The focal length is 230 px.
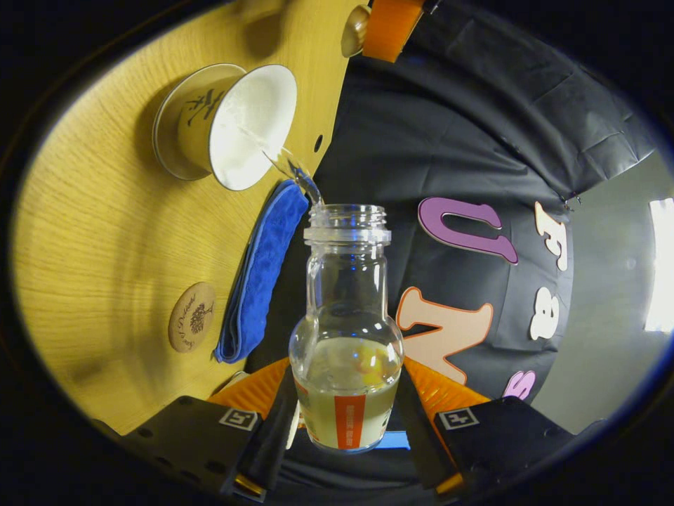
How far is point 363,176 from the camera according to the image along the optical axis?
0.659m

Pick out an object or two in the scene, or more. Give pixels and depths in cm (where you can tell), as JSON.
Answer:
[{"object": "clear glass water bottle", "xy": [347, 330]}, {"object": "folded blue towel", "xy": [262, 271], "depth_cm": 40.9}, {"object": "teacup", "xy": [231, 126]}, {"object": "coaster", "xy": [192, 327]}]

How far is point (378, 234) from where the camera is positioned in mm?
91

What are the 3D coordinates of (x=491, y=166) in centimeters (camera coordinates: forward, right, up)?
(66.4, 60.3, 39.7)

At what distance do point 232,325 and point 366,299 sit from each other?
0.320m

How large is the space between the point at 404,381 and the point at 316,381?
1.90 inches

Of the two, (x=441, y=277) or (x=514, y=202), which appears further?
(x=514, y=202)

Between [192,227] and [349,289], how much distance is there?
19.5 centimetres

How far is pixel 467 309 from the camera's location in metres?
0.557

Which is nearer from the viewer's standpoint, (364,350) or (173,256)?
(364,350)

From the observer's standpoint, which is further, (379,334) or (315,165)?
(315,165)

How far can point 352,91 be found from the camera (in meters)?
0.601

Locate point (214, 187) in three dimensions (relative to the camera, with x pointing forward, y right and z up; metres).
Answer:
(0.212, -0.136, 0.082)

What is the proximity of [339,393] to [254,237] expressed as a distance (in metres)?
0.327

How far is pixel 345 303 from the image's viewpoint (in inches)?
3.69

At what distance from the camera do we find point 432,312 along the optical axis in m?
0.546

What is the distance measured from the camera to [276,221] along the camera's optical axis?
40.3 centimetres

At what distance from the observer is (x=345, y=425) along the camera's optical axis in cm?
7.9
